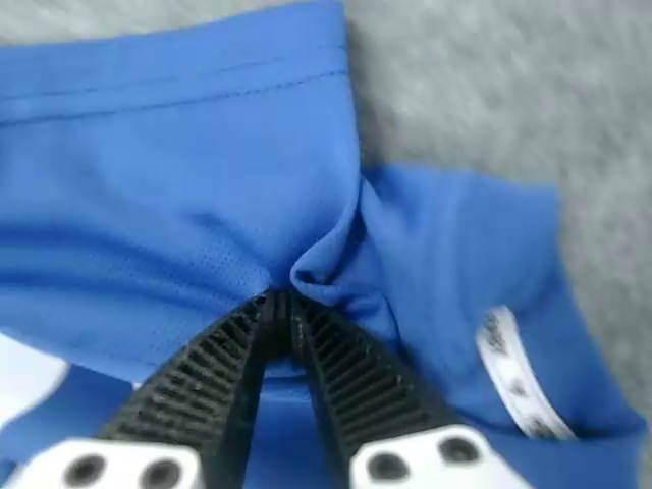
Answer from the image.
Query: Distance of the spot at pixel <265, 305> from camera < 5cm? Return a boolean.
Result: false
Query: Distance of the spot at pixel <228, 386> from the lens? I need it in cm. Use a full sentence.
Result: The spot at pixel <228, 386> lies at roughly 9.3cm from the camera.
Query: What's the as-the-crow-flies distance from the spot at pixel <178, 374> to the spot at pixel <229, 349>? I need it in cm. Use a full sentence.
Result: The spot at pixel <178, 374> and the spot at pixel <229, 349> sit about 1.3cm from each other.
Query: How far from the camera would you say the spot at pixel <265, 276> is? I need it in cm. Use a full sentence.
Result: From the lens, the spot at pixel <265, 276> is about 12.9cm away.
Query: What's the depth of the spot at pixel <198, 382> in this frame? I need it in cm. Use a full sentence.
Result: Relative to the camera, the spot at pixel <198, 382> sits at a depth of 9.4cm.
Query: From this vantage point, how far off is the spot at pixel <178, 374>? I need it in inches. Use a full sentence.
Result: The distance between the lens and the spot at pixel <178, 374> is 3.8in.
